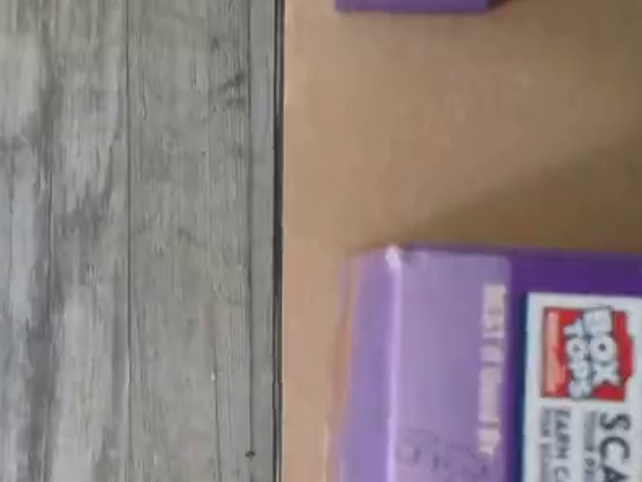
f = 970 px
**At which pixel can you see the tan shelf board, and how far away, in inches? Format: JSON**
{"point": [472, 140], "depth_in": 12}

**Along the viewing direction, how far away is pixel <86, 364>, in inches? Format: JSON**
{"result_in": 15}

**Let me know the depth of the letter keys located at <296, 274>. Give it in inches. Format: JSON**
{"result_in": null}

